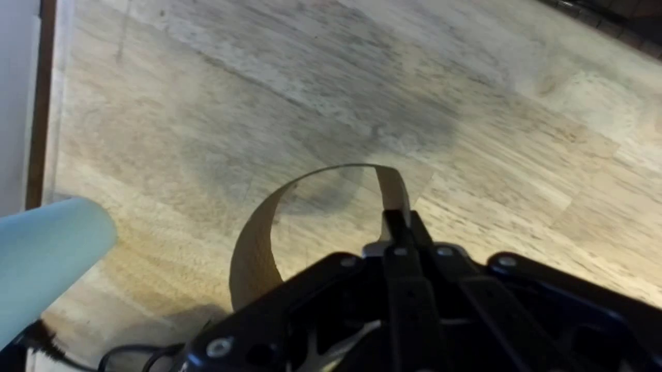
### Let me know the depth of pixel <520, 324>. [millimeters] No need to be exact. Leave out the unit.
86

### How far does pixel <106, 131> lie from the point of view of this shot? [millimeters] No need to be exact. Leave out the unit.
288

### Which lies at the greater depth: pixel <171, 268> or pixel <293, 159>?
pixel <171, 268>

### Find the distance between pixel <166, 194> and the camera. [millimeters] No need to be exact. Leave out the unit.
298

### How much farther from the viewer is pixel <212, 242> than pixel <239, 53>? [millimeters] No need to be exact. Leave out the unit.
64

